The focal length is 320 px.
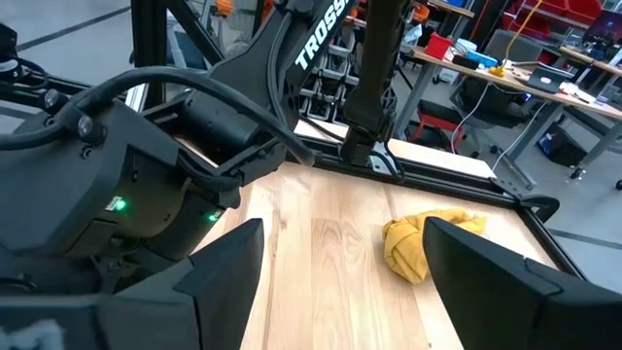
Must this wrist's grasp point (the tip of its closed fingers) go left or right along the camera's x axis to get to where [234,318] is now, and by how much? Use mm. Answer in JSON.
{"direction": "left", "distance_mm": 30}

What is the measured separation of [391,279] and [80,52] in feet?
9.314

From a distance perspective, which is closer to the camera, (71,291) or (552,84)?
(71,291)

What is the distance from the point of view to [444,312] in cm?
40.4

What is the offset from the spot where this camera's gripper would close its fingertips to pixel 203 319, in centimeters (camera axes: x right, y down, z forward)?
(-3.2, 1.0, -4.7)

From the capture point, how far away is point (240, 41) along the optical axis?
2.344m

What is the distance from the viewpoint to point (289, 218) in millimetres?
459

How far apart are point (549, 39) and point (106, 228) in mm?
5244

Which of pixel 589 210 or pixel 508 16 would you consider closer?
pixel 589 210

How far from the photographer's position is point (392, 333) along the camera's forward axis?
0.361m

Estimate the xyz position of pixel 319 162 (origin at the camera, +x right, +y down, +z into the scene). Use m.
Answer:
(0.014, -0.025, 0.568)

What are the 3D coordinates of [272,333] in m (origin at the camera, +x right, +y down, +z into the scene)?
(-0.040, 0.162, 0.324)

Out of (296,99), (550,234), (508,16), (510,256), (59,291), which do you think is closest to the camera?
(510,256)

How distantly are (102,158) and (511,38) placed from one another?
3175 millimetres

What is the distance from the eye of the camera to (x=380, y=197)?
558mm

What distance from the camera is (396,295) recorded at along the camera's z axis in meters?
0.404

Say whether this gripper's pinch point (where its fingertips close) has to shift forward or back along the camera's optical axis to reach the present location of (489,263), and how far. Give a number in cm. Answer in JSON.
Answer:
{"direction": "back", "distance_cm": 3.7}

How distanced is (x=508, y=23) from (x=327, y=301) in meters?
4.947

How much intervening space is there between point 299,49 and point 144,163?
13.7cm

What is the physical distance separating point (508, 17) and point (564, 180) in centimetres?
235.5

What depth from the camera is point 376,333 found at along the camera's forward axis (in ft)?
1.166

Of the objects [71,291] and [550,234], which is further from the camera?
[550,234]

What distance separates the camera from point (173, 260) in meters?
0.215

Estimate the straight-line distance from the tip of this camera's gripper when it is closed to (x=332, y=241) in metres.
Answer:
0.345

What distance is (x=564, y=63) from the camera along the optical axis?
11.299 ft

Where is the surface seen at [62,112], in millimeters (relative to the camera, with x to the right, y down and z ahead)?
(-106, -28, 133)

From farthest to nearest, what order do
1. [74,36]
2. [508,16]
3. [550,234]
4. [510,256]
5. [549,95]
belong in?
[508,16]
[74,36]
[549,95]
[550,234]
[510,256]
